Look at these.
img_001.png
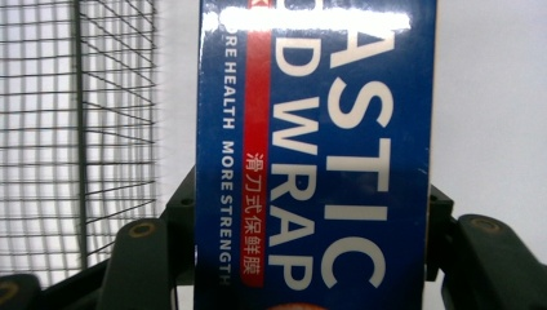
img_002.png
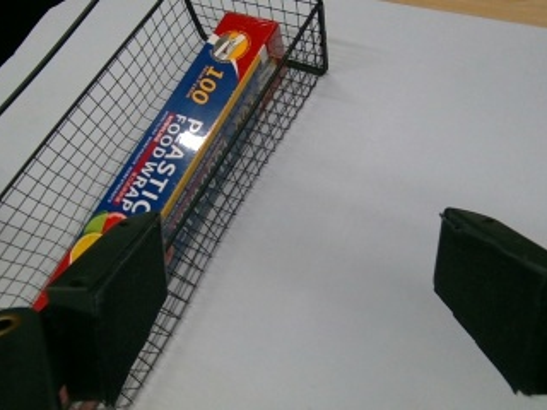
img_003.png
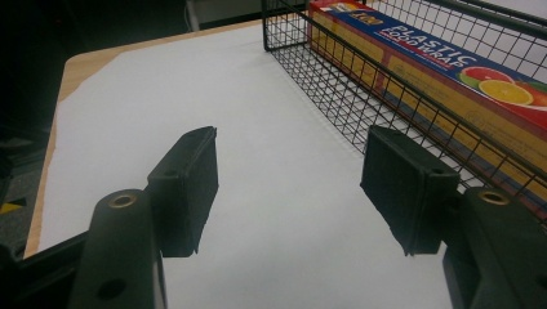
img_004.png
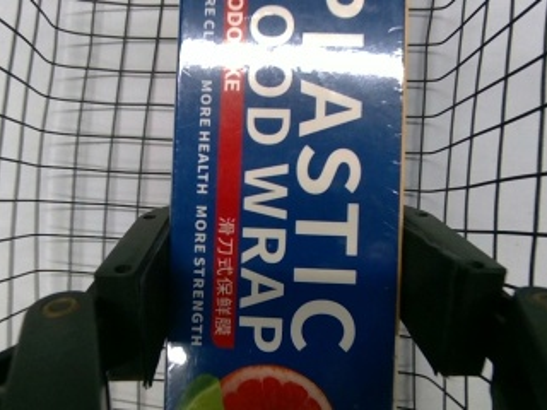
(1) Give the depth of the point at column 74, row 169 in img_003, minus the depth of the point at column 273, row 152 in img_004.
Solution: 15.6 cm
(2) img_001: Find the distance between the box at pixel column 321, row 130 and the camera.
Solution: 5.5 cm
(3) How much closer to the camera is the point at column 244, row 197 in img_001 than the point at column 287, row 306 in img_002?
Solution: 21.6 cm
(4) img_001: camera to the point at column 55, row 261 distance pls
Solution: 20.6 cm
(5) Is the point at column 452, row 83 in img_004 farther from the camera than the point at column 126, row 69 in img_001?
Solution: nope
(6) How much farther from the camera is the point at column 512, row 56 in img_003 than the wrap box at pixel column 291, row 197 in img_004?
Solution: 26.9 cm
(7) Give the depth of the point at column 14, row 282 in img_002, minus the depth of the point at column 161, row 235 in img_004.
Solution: 24.8 cm
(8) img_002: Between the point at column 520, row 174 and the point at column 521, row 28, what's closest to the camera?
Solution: the point at column 520, row 174
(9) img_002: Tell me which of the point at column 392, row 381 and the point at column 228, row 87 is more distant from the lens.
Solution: the point at column 228, row 87
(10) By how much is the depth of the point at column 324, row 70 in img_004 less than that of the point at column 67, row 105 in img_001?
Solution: 13.1 cm
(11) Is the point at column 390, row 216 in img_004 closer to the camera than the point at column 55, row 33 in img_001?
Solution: yep
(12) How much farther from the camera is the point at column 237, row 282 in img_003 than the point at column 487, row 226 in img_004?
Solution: 2.2 cm
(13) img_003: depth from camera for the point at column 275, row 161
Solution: 22.9 cm
